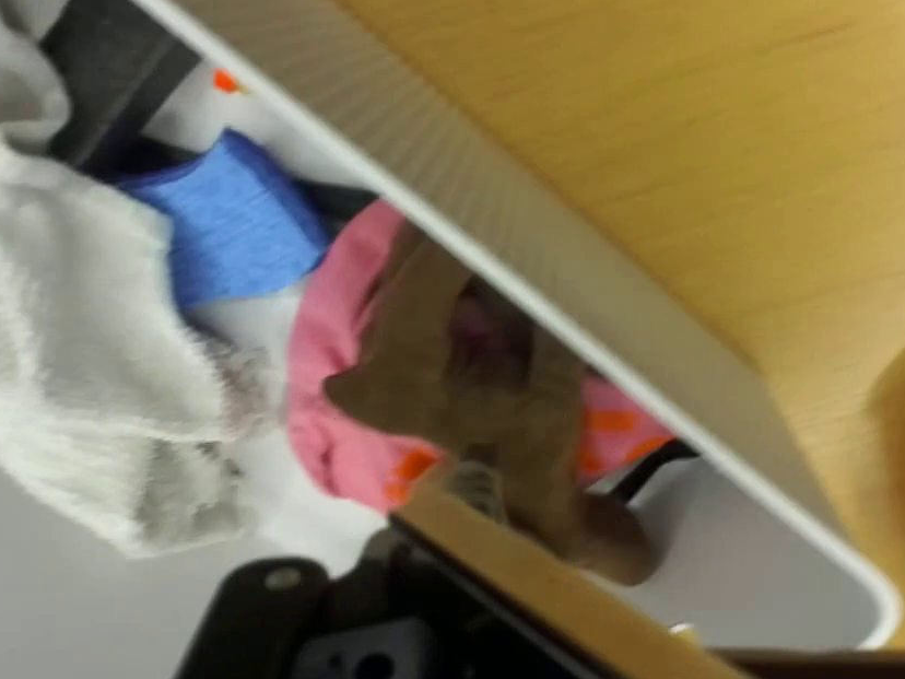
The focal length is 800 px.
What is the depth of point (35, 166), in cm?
32.4
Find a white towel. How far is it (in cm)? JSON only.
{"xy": [16, 270], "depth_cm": 33.3}
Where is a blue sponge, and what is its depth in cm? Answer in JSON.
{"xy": [249, 243], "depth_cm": 35.9}
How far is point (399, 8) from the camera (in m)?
0.332
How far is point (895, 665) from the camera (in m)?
0.095
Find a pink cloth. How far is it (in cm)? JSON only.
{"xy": [366, 464], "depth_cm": 41.3}
